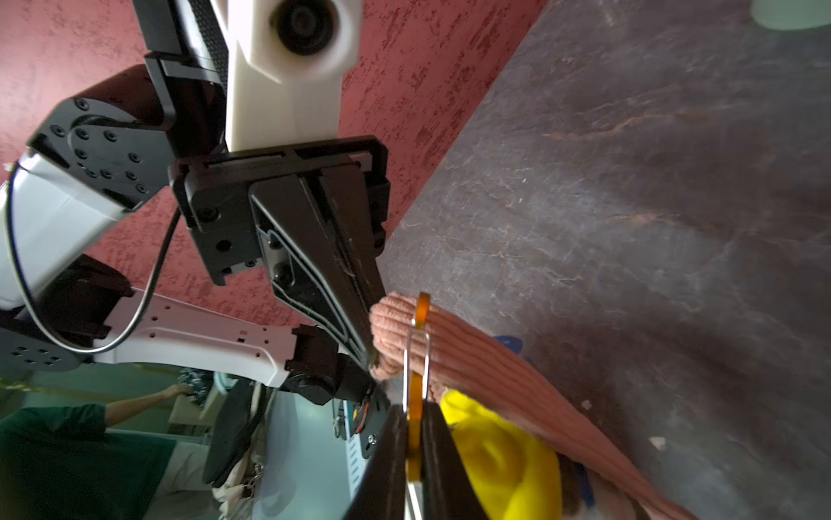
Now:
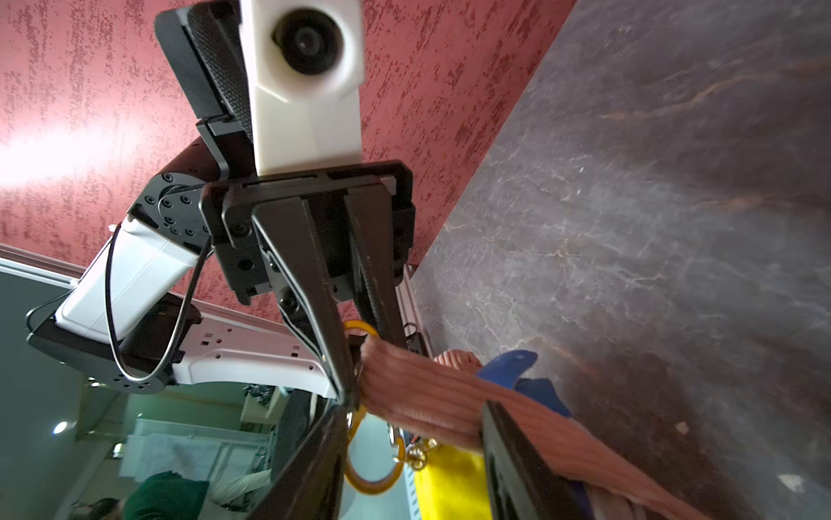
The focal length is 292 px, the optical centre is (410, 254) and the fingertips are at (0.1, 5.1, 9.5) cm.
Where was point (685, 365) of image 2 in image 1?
[592, 353]
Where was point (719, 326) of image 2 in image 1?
[619, 320]
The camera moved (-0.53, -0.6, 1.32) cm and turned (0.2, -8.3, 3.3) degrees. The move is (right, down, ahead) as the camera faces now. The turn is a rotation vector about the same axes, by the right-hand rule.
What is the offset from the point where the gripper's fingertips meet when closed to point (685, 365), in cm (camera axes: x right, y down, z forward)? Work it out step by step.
Match in image 1: (592, 353)
Lens distortion: small, but non-square pixels can throw off triangulation
Depth by eye ≈ 21.4 cm
Right of the camera ≈ 20.3 cm
Down from the camera ≈ 7.6 cm
Offset = (right, down, depth) - fingertips = (20.3, 7.6, 21.4) - (0.1, 5.1, 9.5) = (20.2, 2.5, 11.9) cm
Is that point where the fingertips would close? no
